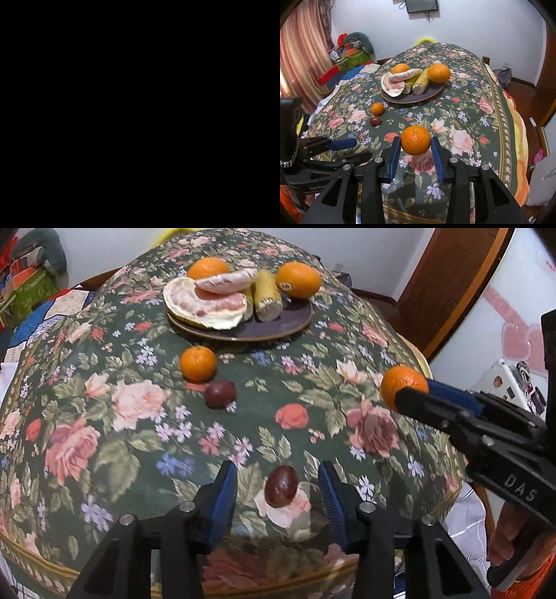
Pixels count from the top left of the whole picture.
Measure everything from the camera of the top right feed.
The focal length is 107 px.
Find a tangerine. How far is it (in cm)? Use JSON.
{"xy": [416, 140], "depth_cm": 11.3}
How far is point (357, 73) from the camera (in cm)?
93.8
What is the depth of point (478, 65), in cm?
43.0
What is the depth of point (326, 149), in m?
0.132
